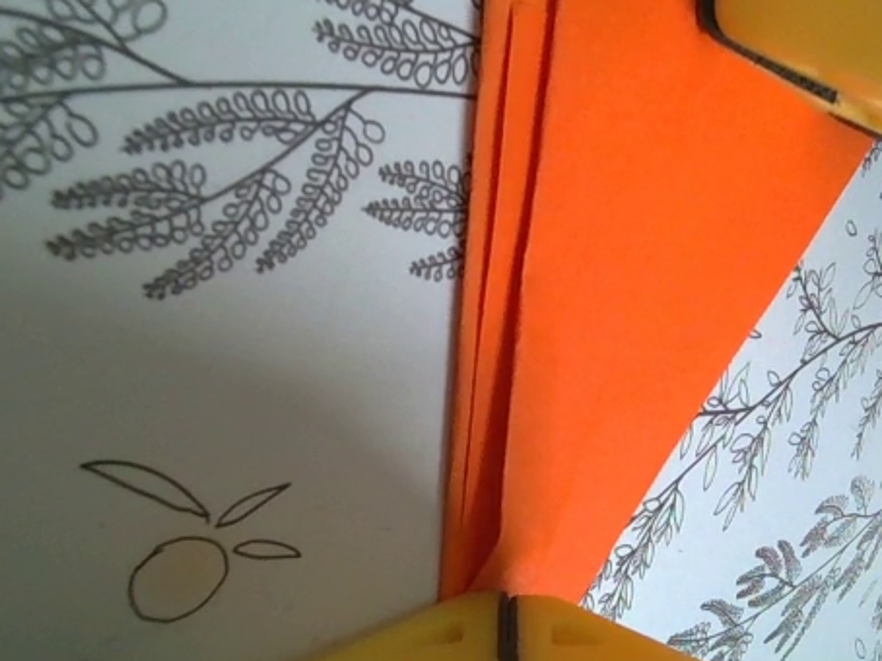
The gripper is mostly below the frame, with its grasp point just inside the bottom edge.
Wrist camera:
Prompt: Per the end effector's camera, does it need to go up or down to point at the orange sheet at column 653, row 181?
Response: Move the hand up.

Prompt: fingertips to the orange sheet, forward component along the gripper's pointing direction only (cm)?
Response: 3cm from the fingertips.

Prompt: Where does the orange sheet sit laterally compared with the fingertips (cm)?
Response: Around 2cm to the right.

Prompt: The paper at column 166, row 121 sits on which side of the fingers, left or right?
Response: For the paper at column 166, row 121, it's left.

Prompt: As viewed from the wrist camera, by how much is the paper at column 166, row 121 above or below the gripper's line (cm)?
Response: Nudge it 6cm up.

